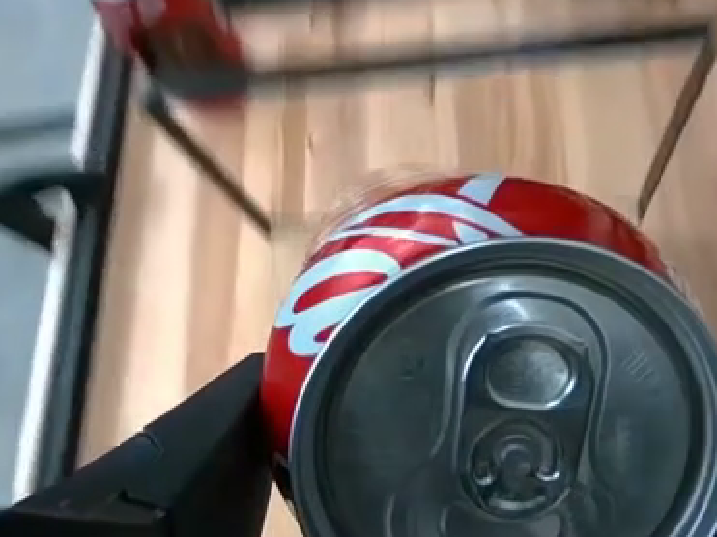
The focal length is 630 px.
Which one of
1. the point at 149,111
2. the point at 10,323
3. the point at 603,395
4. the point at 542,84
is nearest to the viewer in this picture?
the point at 603,395

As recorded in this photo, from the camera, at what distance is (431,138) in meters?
0.408

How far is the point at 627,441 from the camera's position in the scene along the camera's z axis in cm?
7.8

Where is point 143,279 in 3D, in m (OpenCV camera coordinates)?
(-0.145, 0.007, 0.425)

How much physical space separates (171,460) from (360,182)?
1.149 feet

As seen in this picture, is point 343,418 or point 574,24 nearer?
point 343,418

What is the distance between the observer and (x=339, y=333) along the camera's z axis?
0.080m

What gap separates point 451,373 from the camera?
0.080m

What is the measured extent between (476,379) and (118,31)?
36.1 cm

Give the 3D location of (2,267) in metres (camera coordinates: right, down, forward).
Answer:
(-0.872, -0.002, 1.546)

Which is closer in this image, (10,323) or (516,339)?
(516,339)

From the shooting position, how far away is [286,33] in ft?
1.530

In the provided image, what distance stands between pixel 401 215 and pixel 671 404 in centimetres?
4.4

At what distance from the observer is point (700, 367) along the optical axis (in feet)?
0.246

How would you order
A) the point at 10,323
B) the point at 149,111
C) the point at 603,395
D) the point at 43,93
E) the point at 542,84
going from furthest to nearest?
the point at 43,93
the point at 10,323
the point at 542,84
the point at 149,111
the point at 603,395

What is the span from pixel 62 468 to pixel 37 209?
0.593 feet

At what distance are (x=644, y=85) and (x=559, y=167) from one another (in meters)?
0.074

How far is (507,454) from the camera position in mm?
80

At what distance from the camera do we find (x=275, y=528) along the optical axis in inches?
13.65

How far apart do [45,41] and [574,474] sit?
2058 mm

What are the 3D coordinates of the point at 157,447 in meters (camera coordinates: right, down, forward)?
(-0.023, 0.020, 0.071)

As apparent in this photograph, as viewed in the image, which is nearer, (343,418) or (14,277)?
(343,418)

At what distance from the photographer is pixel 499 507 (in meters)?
0.080
